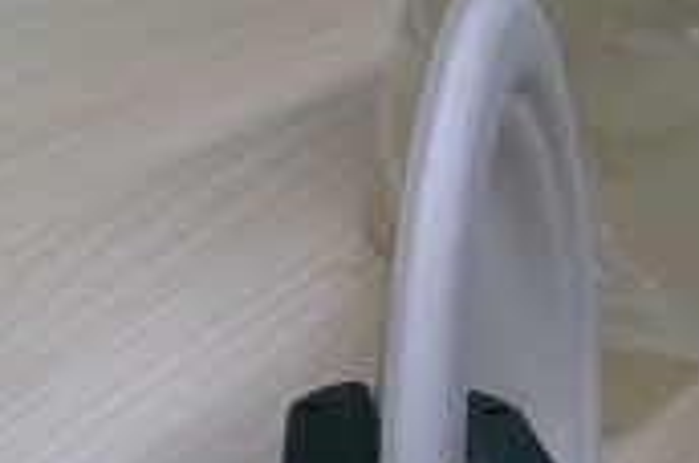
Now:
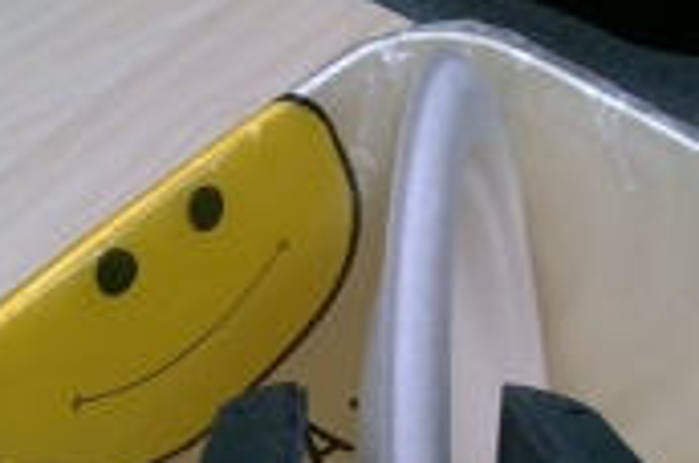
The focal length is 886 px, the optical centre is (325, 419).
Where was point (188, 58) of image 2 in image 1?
out of view
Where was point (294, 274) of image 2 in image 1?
out of view
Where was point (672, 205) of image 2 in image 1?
out of view
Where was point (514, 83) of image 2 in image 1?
out of view
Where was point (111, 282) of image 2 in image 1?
out of view
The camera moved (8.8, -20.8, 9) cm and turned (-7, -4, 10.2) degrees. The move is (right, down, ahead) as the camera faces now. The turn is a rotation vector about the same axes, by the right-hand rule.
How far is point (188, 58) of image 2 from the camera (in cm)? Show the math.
Same point in image 1: out of view, so can't triangulate
Depth ≈ 39.0 cm
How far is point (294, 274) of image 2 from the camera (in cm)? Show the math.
Same point in image 1: out of view, so can't triangulate
Depth ≈ 18.7 cm
